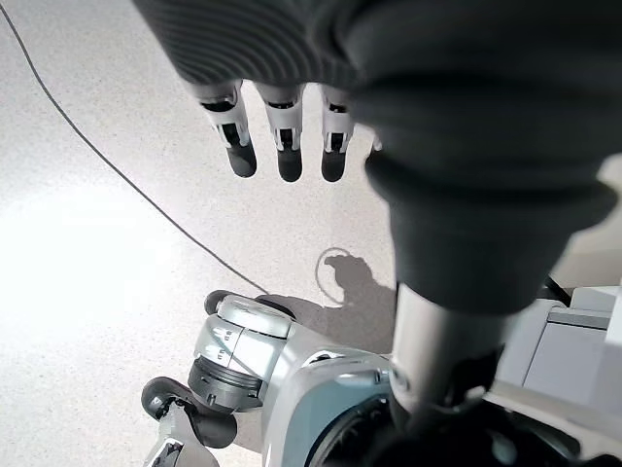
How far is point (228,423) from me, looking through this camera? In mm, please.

567mm

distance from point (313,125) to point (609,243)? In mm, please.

738mm

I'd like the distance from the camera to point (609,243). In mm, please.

681mm

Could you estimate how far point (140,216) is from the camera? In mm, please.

582mm

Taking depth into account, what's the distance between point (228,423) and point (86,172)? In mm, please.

545mm

